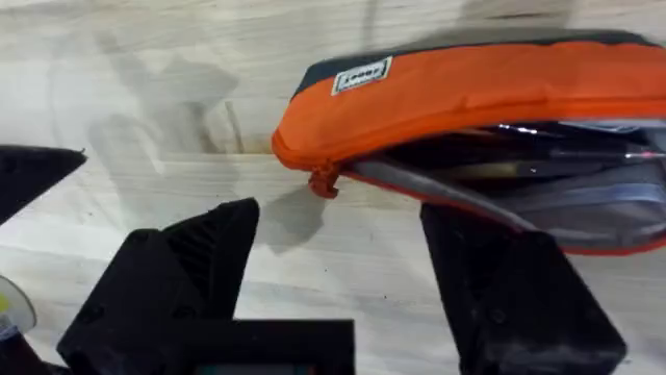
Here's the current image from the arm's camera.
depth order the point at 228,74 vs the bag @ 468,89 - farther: the point at 228,74
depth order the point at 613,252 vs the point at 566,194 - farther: the point at 566,194
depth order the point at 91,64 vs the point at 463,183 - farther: the point at 91,64
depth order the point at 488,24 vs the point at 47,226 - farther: the point at 47,226
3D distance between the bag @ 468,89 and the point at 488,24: 0.088 meters
